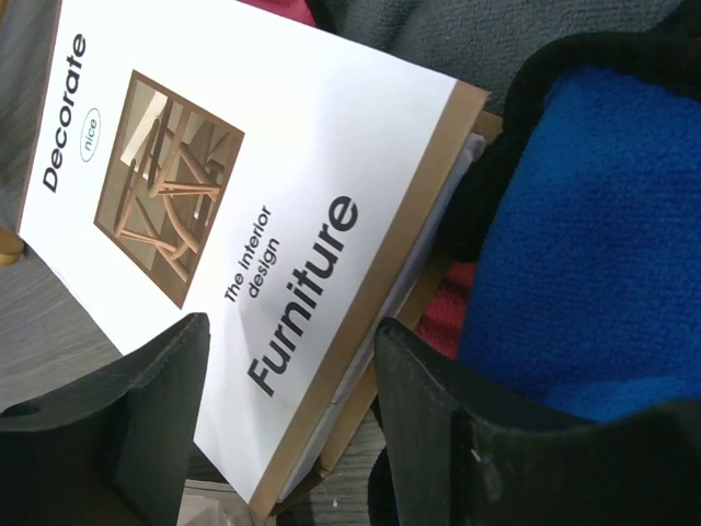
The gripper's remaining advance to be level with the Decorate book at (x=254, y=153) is 2.1 inches.
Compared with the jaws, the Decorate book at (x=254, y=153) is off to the left.
